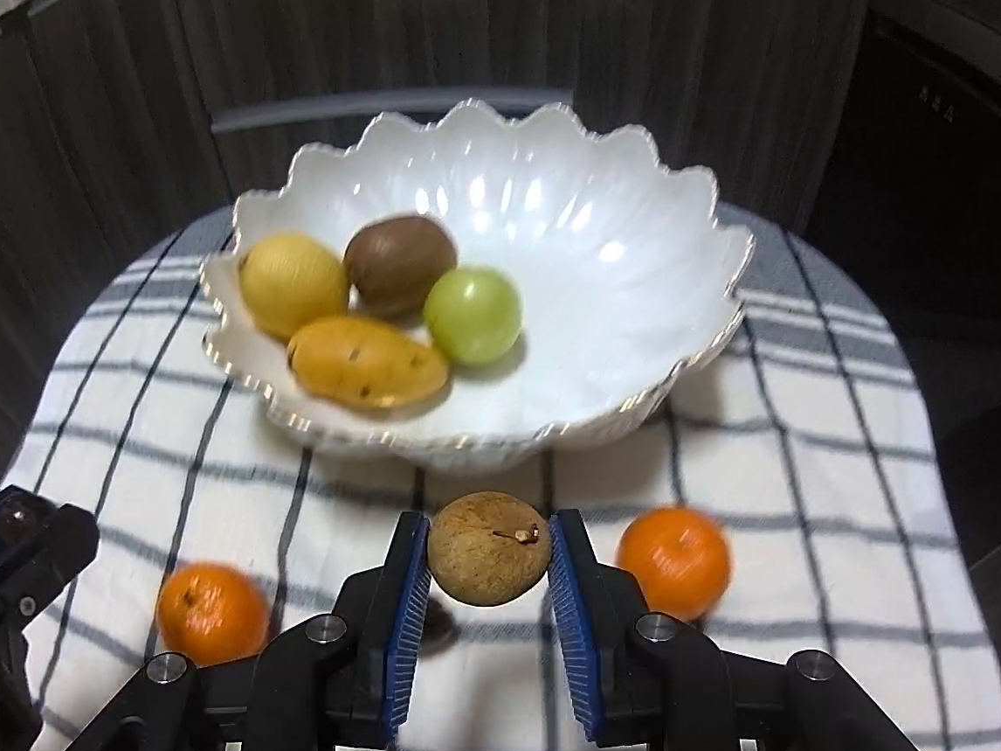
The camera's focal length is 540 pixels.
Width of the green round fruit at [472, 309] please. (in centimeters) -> 4.7cm
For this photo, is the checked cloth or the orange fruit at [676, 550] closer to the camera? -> the orange fruit
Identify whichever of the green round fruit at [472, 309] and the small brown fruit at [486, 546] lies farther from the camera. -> the green round fruit
